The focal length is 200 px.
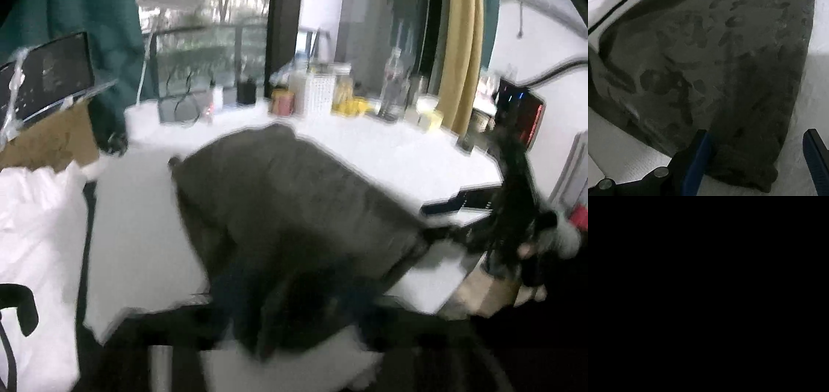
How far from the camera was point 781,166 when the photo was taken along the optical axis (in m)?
0.12

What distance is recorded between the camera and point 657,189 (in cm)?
7.4

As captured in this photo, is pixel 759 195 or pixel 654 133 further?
pixel 654 133

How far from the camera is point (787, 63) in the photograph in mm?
151

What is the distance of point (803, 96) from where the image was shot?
0.456ft

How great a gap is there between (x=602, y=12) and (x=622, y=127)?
30.0 cm

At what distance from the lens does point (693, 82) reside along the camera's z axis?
166 millimetres

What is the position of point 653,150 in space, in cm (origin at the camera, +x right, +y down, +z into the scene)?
(-4.4, 4.1, 15.3)

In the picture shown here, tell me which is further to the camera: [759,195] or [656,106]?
[656,106]

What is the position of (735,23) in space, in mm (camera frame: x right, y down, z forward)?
(25, -75, 193)

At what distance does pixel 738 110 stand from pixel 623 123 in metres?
0.11

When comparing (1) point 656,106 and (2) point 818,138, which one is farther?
(1) point 656,106

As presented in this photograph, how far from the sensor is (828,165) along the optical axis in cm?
7.3

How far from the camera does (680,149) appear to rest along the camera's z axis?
5.42 inches

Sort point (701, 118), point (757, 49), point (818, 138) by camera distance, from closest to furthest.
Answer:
point (818, 138), point (701, 118), point (757, 49)

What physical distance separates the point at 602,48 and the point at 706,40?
147 millimetres

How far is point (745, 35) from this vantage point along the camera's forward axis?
0.18 metres

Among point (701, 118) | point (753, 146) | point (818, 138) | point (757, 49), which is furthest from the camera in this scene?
point (757, 49)

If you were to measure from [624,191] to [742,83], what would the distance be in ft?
0.36

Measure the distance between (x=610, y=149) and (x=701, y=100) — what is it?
0.10 m

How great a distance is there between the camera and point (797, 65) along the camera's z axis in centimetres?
14.7

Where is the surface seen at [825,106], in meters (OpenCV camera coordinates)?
(0.083, 0.007, 0.128)
